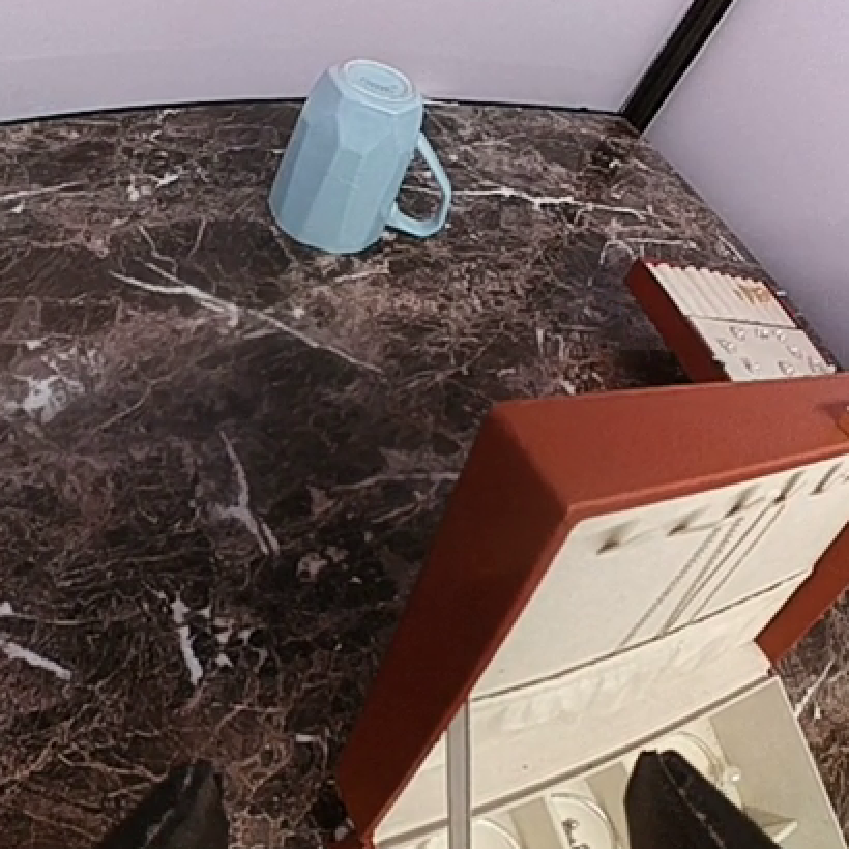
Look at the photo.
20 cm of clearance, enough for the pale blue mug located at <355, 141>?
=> Yes
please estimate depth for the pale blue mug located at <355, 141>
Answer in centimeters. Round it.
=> Approximately 39 cm.
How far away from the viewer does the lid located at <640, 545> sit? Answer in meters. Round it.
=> Estimated at 0.18 m.
